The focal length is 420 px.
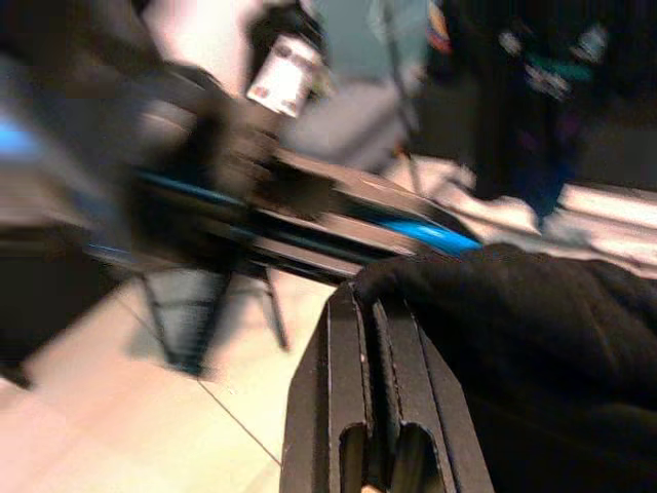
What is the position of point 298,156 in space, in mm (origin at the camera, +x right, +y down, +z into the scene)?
(-9, -23, 116)

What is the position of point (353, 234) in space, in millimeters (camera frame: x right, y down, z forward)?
(6, -1, 110)

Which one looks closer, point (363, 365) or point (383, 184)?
point (363, 365)

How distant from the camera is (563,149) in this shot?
807mm

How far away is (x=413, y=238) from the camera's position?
10.9 centimetres

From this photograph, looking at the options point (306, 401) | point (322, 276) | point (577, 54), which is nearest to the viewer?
point (306, 401)

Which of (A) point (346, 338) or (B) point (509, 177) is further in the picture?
(B) point (509, 177)

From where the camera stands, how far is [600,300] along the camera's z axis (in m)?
0.087

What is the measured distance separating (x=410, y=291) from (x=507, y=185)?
2.825 feet

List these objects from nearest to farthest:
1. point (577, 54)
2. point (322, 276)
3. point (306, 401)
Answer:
point (306, 401) → point (322, 276) → point (577, 54)

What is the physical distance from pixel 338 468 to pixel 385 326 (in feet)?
0.089

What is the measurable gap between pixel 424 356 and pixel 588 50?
82.4 cm

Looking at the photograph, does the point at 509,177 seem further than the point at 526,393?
Yes

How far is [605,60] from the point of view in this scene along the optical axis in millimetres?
700

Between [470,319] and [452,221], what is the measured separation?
40 mm

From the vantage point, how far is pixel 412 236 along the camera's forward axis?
11.0 centimetres

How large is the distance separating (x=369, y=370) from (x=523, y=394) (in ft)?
0.137

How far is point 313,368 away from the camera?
7.6 centimetres

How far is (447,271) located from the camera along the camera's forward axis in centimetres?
8.8

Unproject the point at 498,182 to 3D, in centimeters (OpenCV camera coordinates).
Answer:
(35.2, -11.8, 86.5)

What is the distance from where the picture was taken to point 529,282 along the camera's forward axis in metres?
0.085

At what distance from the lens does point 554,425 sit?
0.089 m
